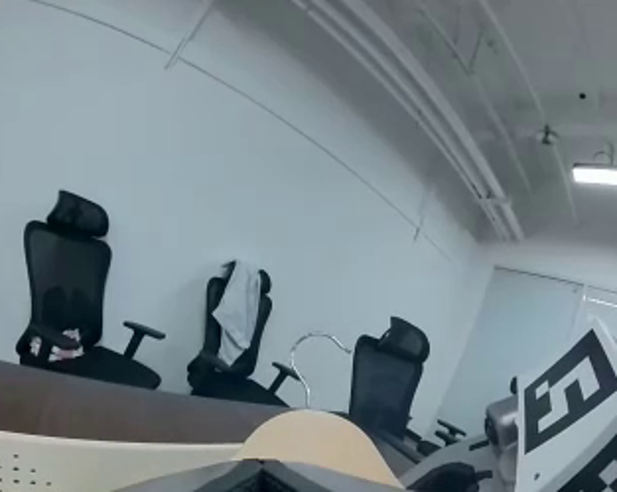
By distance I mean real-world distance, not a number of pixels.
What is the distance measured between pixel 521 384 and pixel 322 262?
2.097 meters

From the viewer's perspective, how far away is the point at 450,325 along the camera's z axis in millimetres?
3425

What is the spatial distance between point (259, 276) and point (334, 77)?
5.443 ft

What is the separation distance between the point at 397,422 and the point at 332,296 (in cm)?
114.2

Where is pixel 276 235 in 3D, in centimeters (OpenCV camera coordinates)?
(-20.9, -7.6, 202.0)

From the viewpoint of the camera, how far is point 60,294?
106.3 centimetres

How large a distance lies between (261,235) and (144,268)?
0.767m

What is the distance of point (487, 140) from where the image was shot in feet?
10.431

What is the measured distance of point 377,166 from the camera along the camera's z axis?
8.484 ft

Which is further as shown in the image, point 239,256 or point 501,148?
point 501,148

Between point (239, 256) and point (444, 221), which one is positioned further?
point (444, 221)

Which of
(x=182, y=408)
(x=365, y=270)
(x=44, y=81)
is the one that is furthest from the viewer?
(x=365, y=270)

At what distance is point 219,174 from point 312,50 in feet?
4.137

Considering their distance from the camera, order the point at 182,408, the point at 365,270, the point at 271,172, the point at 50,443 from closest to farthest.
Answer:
1. the point at 50,443
2. the point at 182,408
3. the point at 271,172
4. the point at 365,270

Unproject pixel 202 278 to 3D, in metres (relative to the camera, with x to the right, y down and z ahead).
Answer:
(-0.641, 0.184, 1.720)

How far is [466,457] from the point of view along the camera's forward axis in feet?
0.515

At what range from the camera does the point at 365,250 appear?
250.6 centimetres

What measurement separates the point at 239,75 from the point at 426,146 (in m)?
1.991

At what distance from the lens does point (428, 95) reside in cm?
209.7

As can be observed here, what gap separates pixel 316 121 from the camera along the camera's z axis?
220.4cm

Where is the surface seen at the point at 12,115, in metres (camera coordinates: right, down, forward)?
(-1.465, -0.792, 1.099)

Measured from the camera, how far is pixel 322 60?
7.336 feet

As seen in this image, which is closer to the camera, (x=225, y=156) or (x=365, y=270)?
(x=225, y=156)
